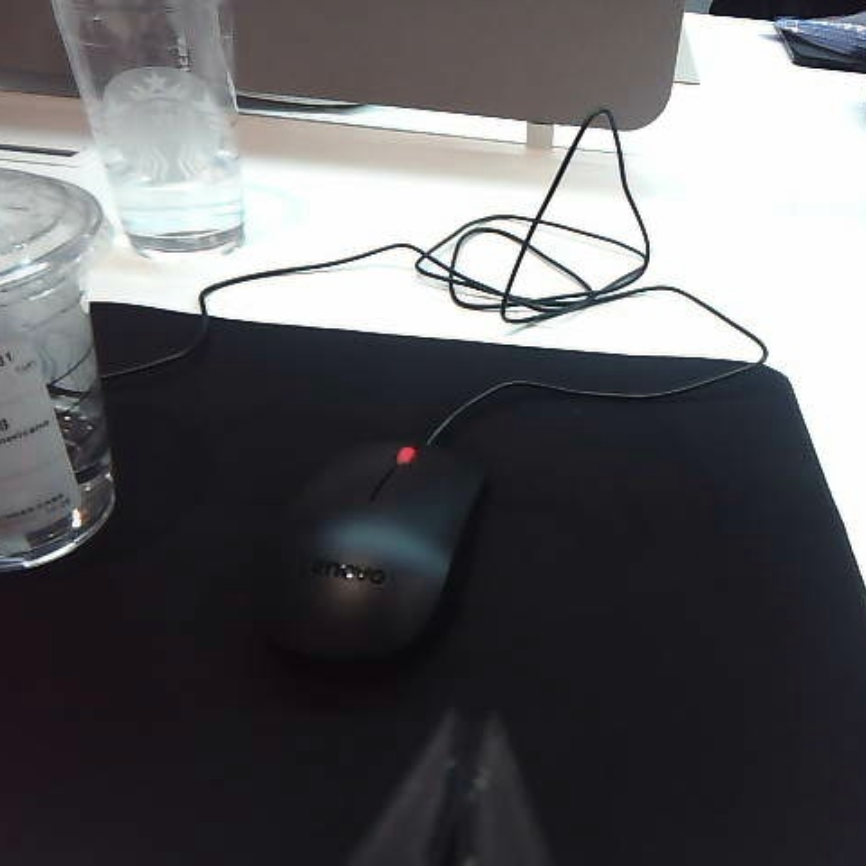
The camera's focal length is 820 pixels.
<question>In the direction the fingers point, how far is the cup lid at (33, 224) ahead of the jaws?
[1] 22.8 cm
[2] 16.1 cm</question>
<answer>[2]</answer>
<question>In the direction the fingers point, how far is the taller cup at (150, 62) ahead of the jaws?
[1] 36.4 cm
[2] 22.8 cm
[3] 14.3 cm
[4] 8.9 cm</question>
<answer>[1]</answer>
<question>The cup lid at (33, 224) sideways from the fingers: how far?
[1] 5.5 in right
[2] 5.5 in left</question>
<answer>[2]</answer>
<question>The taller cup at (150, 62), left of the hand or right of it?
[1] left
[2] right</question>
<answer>[1]</answer>
